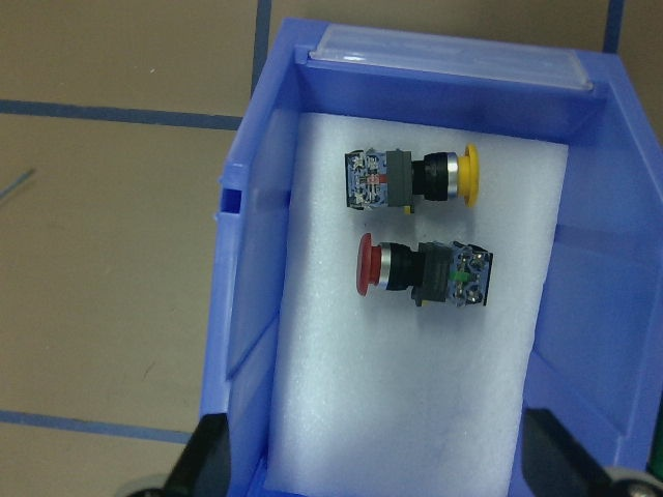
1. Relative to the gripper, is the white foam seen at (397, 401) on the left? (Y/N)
N
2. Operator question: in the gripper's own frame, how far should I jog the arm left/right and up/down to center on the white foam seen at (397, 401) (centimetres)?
right: 2.9, down: 6.3
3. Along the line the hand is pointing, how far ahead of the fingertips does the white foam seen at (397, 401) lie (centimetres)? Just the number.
16.0
